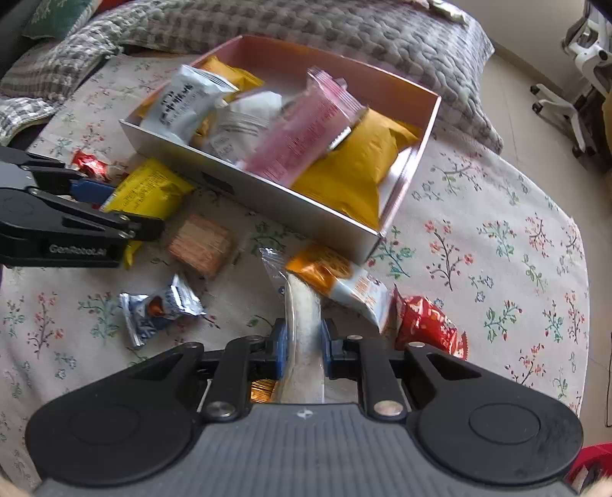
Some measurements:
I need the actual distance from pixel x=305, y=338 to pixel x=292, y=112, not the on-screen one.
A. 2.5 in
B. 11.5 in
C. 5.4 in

C.

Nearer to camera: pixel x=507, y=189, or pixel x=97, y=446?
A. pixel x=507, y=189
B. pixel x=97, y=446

B.

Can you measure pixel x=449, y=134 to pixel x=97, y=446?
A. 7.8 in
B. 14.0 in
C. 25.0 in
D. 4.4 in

B.

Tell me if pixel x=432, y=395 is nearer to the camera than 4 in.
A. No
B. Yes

B.

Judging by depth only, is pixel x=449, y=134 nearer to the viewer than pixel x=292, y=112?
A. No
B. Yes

A.

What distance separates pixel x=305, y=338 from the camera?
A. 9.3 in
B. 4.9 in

B.

